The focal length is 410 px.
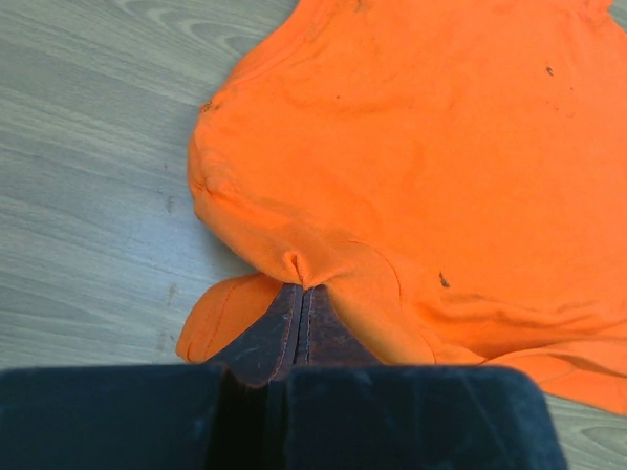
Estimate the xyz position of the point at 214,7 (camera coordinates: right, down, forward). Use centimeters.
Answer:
(-7.3, -16.6, 30.4)

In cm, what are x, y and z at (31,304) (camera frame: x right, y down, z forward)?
(-16.7, 4.1, 24.3)

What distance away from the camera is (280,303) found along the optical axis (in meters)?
0.117

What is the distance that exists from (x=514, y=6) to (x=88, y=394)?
17.69 inches

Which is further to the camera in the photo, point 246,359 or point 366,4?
point 366,4

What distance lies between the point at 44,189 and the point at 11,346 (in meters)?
0.095

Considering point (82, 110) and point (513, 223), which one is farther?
point (513, 223)

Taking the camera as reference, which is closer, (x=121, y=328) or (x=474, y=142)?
(x=121, y=328)

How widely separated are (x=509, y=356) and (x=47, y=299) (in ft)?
1.007

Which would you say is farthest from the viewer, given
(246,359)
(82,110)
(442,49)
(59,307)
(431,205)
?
(442,49)

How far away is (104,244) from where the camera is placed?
258mm

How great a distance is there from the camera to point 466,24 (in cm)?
35.0

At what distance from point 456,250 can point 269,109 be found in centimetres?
17.4

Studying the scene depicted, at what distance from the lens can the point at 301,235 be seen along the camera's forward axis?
25.1 centimetres

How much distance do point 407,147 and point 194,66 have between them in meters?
0.166

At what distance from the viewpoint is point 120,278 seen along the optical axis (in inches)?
10.12

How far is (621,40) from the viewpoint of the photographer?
0.397 meters

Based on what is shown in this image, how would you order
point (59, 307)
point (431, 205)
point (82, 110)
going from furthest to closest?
point (431, 205) > point (82, 110) > point (59, 307)

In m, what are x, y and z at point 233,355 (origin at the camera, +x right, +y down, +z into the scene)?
(-0.016, 0.024, 0.081)

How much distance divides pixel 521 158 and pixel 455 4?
0.472ft

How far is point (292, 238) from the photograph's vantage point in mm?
240

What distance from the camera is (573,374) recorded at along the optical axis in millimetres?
310

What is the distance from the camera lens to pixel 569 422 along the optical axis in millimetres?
312
